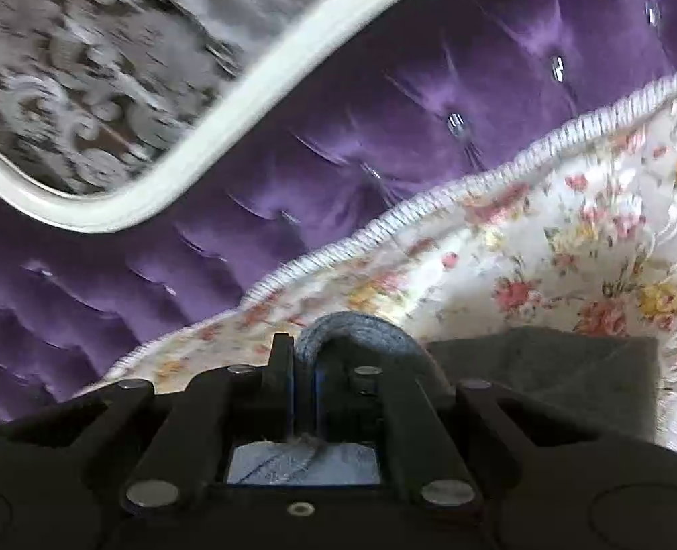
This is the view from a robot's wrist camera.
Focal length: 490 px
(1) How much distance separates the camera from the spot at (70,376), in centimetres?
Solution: 62.6 centimetres.
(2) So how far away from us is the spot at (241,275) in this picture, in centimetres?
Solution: 51.2 centimetres.
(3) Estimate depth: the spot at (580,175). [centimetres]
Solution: 29.4 centimetres.
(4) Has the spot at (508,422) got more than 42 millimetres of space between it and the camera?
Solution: Yes.
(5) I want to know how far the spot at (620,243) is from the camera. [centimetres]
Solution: 24.5 centimetres.
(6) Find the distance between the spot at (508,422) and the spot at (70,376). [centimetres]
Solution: 69.1 centimetres.
